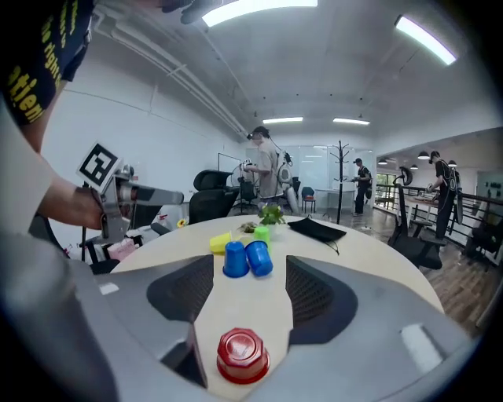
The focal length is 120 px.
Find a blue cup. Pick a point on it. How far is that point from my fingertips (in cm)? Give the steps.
Where the fingertips would meet: at (242, 254), depth ≈ 10.7 cm
Blue cup: at (257, 253), depth ≈ 29.2 cm
Ahead = object depth - fingertip depth = 29.2 - 10.7 = 18.5 cm
Right of the fingertips ≈ 2.6 cm
Down from the fingertips ≈ 8.9 cm
Straight-line distance = √(ahead² + right² + down²) = √(18.5² + 2.6² + 8.9²) = 20.7 cm
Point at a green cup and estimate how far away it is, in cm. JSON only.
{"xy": [261, 233], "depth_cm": 37.2}
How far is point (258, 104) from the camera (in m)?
3.36
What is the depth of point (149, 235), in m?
1.25
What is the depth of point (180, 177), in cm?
202.5
